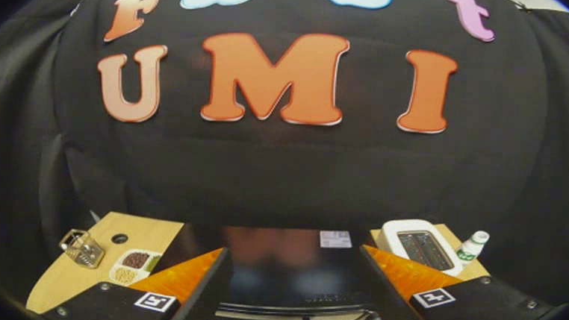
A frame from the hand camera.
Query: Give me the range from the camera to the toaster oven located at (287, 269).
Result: Around 0.324 m
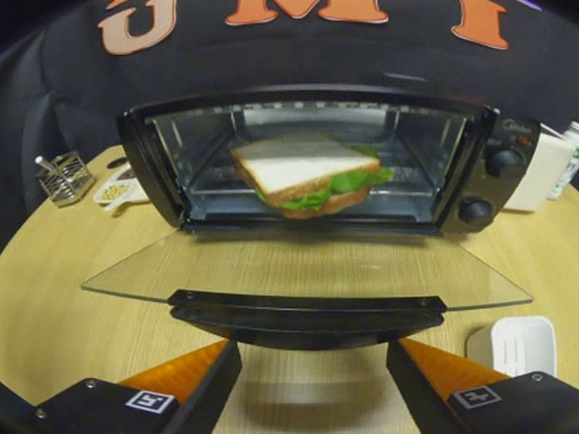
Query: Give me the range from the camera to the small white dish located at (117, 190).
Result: Around 0.462 m
